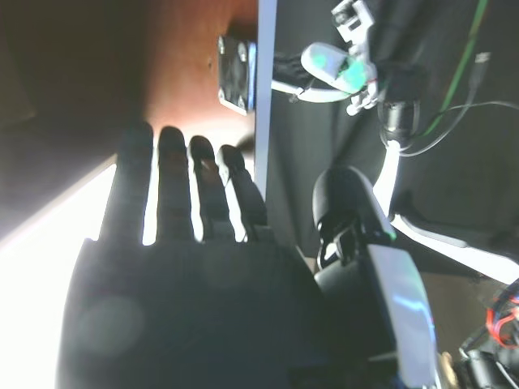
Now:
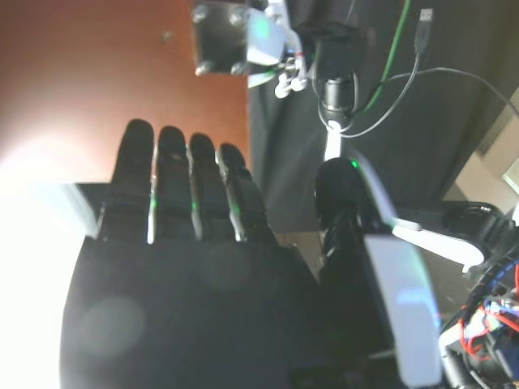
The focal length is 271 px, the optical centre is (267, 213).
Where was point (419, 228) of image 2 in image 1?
[464, 246]
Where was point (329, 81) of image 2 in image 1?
[392, 107]
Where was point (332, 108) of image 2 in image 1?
[393, 129]
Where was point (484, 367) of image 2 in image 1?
[513, 359]
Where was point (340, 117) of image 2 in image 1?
[399, 138]
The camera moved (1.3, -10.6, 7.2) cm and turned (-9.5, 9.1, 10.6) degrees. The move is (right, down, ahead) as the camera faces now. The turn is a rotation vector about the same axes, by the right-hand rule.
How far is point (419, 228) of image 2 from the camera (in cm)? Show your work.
Match in image 1: (464, 246)
Lens distortion: small
With the camera's turn undone = (464, 246) rotated by (9.5, -9.1, -10.6) degrees = (404, 170)
Shift in y = 170 - 228 = -58 px
Pixels from centre = 170 - 213 = -43 px
Depth = (focal length * move down - pixels from centre * move ahead) / shift = (271 * (-10.6) - (-43) * 7.2) / (-58) = (-2872.6 - (-309.6)) / (-58) = -2563 / (-58) = 44.2 cm
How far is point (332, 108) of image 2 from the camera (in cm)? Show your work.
Match in image 1: (393, 129)
Lens distortion: small
With the camera's turn undone = (393, 129) rotated by (9.5, -9.1, -10.6) degrees = (329, 64)
Shift in y = 64 - 108 = -44 px
Pixels from centre = 64 - 213 = -149 px
Depth = (focal length * move down - pixels from centre * move ahead) / shift = (271 * (-10.6) - (-149) * 7.2) / (-44) = (-2872.6 - (-1072.8)) / (-44) = -1799.8 / (-44) = 40.9 cm
